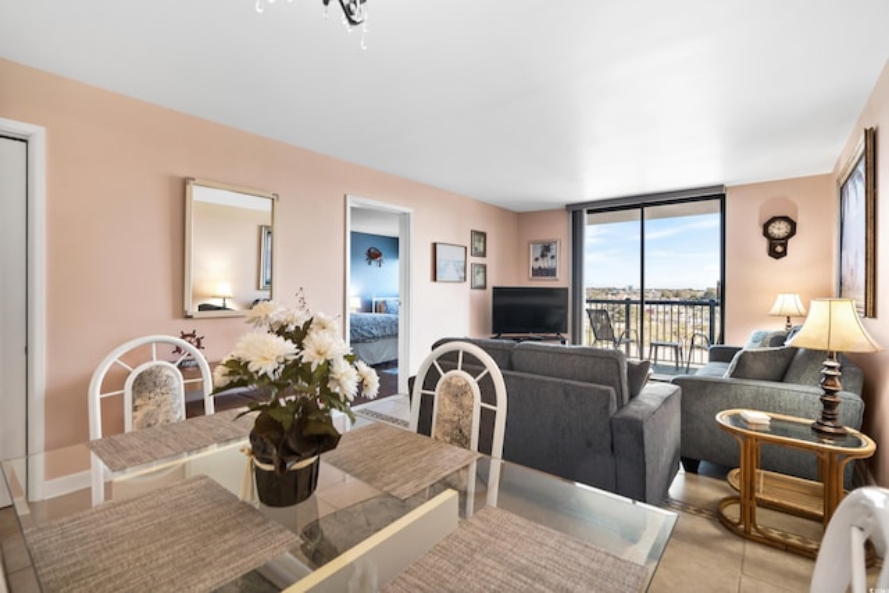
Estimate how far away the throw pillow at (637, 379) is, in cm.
236.1
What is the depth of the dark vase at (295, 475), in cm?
109.6
